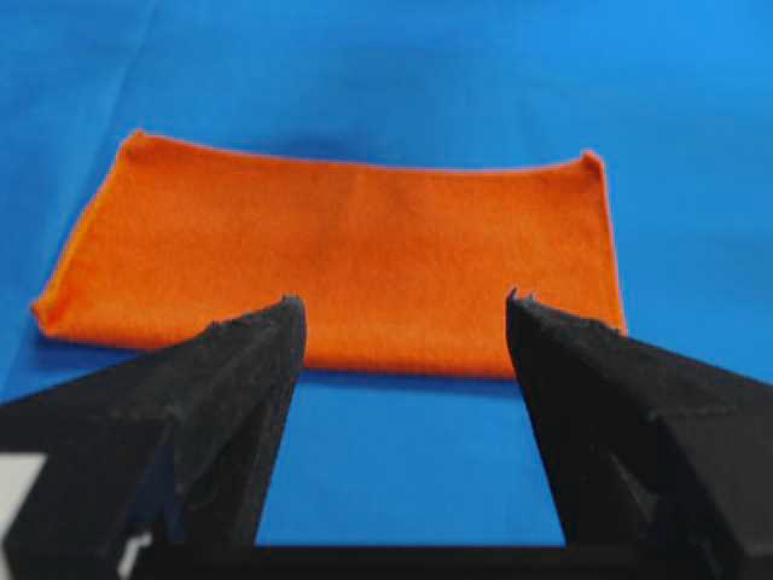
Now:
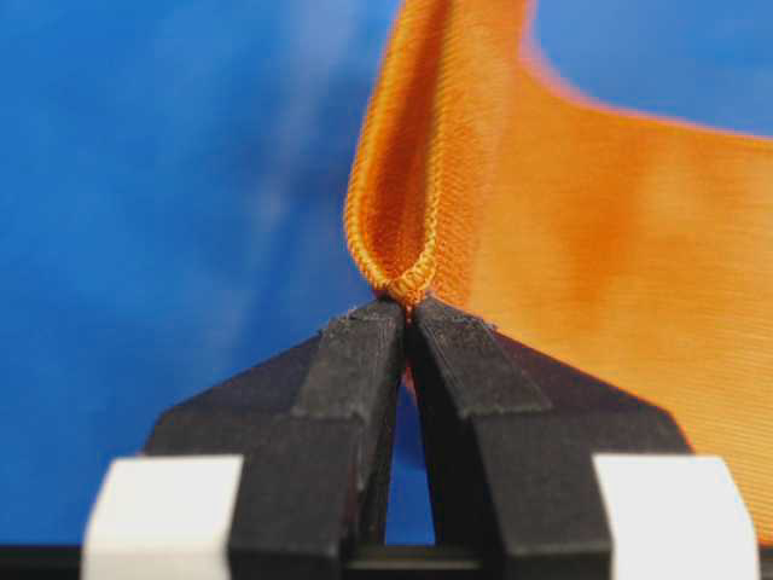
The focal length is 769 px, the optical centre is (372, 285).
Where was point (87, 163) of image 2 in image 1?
out of view
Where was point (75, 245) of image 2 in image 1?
out of view
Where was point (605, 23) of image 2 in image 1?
[262, 133]
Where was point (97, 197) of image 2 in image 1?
out of view
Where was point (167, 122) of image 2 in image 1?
out of view
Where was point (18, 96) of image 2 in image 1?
out of view
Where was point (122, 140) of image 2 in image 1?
out of view
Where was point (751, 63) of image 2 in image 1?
[349, 143]
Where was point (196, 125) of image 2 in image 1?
out of view
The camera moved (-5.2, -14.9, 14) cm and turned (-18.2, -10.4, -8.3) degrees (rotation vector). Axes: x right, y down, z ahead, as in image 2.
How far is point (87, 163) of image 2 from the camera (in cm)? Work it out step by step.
Match in image 1: out of view, so can't triangulate
Estimated depth ≈ 29.8 cm
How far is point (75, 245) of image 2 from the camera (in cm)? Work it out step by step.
Match in image 1: out of view, so can't triangulate
Estimated depth ≈ 28.5 cm
